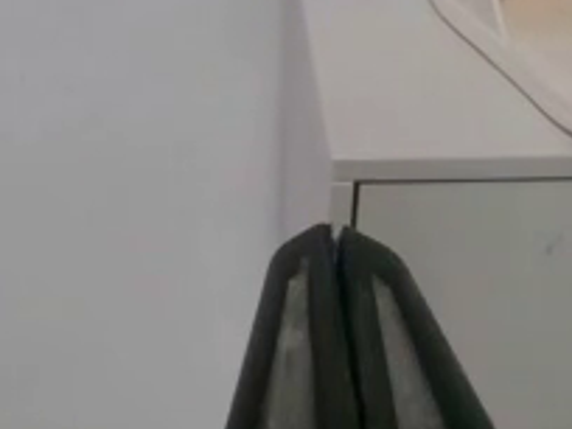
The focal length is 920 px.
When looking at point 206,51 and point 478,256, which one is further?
point 206,51

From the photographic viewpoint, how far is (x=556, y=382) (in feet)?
1.194

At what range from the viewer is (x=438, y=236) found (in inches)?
12.52

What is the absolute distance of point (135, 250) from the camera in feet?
1.960

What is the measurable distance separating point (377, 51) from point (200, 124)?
204 millimetres

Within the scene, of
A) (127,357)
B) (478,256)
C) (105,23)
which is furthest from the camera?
(127,357)

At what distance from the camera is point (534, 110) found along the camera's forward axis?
335 millimetres

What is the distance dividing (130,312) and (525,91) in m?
0.361

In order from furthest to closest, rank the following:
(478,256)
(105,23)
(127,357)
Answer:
(127,357), (105,23), (478,256)

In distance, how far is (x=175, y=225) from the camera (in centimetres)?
59.0

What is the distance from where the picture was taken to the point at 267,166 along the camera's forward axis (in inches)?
22.45

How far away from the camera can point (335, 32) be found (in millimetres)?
387

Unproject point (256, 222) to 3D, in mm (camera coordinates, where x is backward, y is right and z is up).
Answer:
(-595, -20, -7)

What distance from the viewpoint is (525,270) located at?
1.085 ft

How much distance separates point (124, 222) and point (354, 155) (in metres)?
0.313

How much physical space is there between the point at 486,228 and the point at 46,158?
0.326m

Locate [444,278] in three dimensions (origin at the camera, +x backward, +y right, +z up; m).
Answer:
(-0.328, 0.056, -0.024)

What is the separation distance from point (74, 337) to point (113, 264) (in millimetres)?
69

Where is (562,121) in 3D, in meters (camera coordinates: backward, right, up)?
(-0.320, 0.095, 0.031)

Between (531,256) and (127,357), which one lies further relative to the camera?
(127,357)

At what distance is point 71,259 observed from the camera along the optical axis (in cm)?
59.8

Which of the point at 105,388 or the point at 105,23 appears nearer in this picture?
the point at 105,23
